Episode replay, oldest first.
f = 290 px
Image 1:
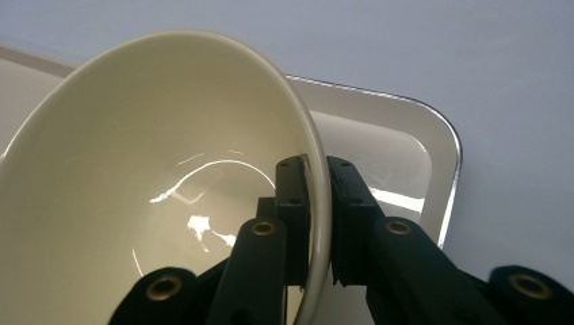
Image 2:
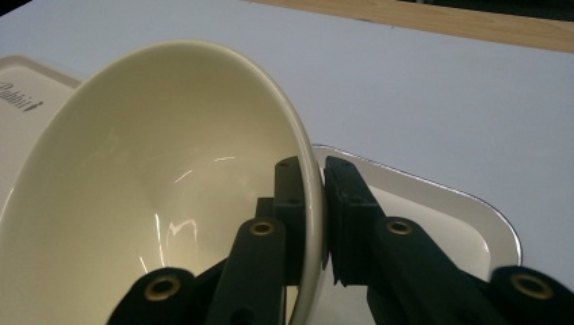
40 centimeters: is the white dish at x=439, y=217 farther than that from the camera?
No.
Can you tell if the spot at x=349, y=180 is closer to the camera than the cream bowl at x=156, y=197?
Yes.
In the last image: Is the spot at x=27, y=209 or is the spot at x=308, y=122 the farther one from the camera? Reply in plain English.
Comparing the spot at x=27, y=209 with the spot at x=308, y=122, the object at greater depth is the spot at x=308, y=122.
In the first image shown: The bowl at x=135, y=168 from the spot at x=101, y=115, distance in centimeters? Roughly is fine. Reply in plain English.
The Euclidean distance from the bowl at x=135, y=168 to the spot at x=101, y=115 measures 3 centimeters.
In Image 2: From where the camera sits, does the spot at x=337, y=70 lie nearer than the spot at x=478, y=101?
No.
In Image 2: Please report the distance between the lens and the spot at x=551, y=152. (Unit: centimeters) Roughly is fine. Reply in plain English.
The depth of the spot at x=551, y=152 is 21 centimeters.
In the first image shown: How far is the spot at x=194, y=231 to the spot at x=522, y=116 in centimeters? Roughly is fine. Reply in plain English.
The distance separating the spot at x=194, y=231 and the spot at x=522, y=116 is roughly 18 centimeters.
